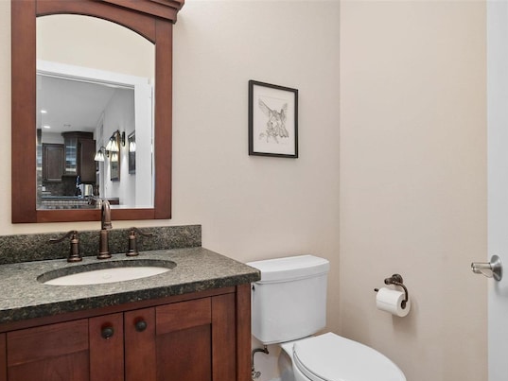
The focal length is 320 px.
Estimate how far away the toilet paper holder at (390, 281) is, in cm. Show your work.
Opposite edges: (374, 288), (405, 307)
True span ~ 19.0 cm
Apparent span = sqrt((405 - 374)**2 + (307 - 288)**2) = 36 px
Depth = focal length * true span / apparent span = 320 * 19.0 / 36 = 168.9 cm
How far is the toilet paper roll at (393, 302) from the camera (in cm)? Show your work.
Opposite edges: (375, 301), (410, 301)
True span ~ 17.9 cm
Apparent span = 410 - 375 = 35 px
Depth = focal length * true span / apparent span = 320 * 17.9 / 35 = 163.7 cm
